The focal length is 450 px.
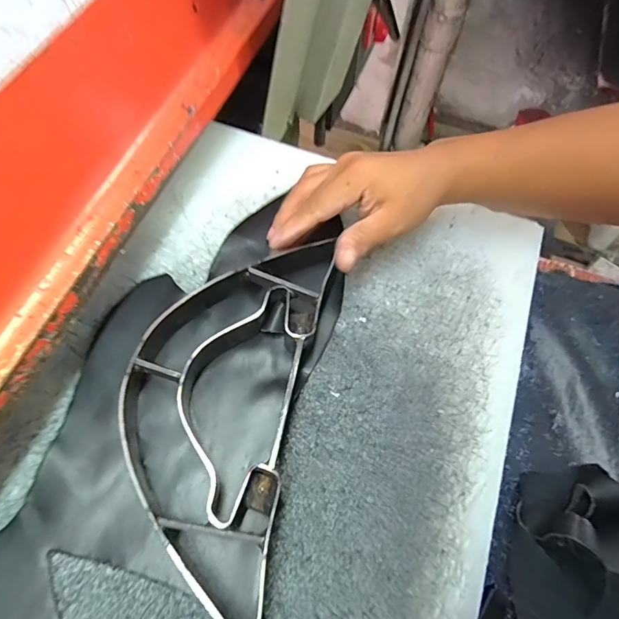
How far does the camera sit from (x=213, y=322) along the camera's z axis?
351mm

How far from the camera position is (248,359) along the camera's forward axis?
13.14 inches

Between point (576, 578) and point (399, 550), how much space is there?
124 mm

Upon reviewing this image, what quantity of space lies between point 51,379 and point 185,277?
12.3cm

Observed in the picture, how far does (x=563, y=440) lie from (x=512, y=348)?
0.084 m

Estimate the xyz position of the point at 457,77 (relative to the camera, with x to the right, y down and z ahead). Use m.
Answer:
(0.541, -0.853, 1.625)

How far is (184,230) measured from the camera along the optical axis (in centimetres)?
38.8

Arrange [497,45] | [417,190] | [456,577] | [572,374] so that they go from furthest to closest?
[497,45] > [572,374] > [417,190] > [456,577]

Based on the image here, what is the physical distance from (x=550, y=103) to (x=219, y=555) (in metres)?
1.858

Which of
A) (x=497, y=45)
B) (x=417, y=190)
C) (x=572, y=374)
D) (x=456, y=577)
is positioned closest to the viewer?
(x=456, y=577)

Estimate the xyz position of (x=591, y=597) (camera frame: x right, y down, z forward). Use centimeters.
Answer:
(18.4, 18.7, 29.6)

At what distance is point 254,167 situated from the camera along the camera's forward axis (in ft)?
1.389

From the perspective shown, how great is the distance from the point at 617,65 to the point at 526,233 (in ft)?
4.979

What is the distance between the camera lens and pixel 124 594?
0.269 meters

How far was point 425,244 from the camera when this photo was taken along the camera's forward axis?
0.396 metres

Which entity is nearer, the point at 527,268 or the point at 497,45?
the point at 527,268

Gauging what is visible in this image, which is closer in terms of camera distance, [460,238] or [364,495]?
[364,495]

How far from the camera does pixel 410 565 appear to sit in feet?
0.932

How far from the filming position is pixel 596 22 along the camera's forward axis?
137.2 cm

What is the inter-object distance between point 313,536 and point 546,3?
1648 mm

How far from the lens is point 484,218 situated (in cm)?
41.2

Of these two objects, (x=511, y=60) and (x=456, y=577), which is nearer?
(x=456, y=577)

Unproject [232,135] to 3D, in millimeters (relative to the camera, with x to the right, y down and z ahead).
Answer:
(-77, -173, 439)
